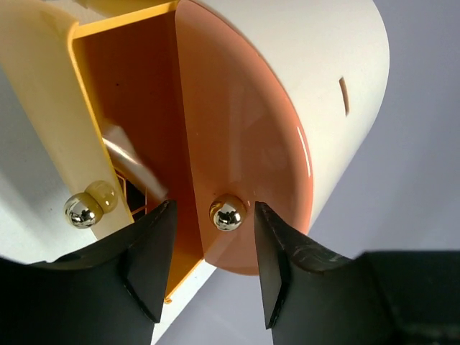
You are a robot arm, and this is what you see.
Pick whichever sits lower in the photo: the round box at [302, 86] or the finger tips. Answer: the finger tips
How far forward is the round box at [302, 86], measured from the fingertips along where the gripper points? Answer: 3.4cm
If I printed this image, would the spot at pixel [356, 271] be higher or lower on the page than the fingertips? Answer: lower
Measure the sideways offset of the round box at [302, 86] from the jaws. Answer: right: 4.2cm
